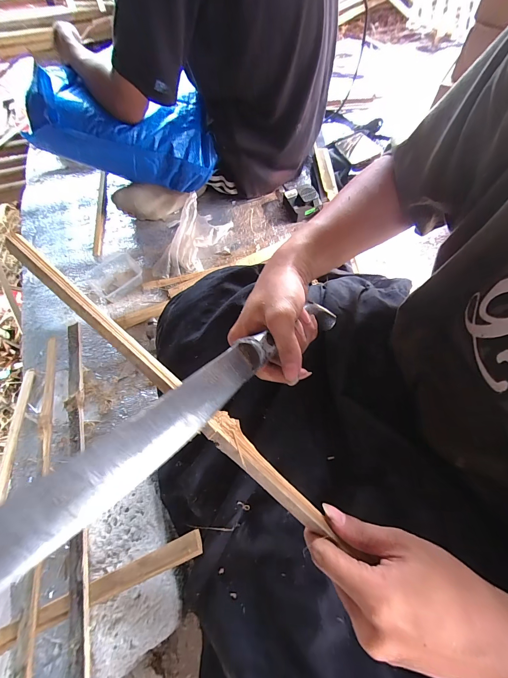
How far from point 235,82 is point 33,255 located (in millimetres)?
541

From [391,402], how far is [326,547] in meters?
0.185

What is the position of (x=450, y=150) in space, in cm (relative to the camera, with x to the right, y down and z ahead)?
(16.6, -15.9, 25.0)

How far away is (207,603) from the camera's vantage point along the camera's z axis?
335 millimetres

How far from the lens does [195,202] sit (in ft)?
2.248

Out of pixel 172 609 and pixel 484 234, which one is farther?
pixel 172 609

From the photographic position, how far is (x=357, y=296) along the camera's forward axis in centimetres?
40.7

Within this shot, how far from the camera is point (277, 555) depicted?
1.059ft

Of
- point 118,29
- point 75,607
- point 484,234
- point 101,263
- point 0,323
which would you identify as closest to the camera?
point 484,234

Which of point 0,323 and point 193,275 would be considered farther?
point 0,323

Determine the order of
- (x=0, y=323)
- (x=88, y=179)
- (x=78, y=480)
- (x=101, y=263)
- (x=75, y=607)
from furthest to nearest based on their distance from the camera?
1. (x=0, y=323)
2. (x=88, y=179)
3. (x=101, y=263)
4. (x=75, y=607)
5. (x=78, y=480)

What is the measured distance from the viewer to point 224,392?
0.248m

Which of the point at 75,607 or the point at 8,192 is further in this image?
the point at 8,192

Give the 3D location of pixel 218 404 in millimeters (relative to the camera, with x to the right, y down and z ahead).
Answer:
(-29, 53, 243)

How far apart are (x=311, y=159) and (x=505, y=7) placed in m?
0.519

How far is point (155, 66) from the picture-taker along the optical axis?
0.527 m

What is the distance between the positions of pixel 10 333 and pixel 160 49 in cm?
110.0

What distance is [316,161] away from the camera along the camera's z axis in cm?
81.1

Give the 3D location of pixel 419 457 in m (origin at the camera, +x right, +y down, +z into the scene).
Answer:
(0.174, 0.124, 0.310)

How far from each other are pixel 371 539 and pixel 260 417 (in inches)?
6.88

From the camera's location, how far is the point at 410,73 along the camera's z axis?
1048 mm

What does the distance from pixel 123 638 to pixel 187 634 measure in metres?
0.110

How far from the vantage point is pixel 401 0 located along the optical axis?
3.741ft
